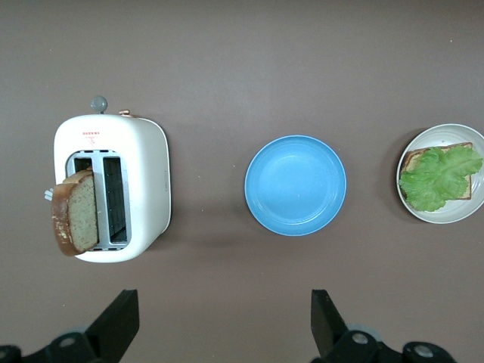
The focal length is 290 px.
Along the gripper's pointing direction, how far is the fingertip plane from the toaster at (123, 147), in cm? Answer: I'd say 26.1 centimetres.
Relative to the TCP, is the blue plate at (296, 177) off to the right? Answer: Yes.
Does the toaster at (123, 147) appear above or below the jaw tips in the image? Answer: The toaster at (123, 147) appears above the jaw tips in the image.
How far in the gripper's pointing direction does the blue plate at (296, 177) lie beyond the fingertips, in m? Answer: Around 0.425 metres forward.
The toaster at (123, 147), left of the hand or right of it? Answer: Left!
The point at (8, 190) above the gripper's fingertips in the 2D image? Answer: Yes.
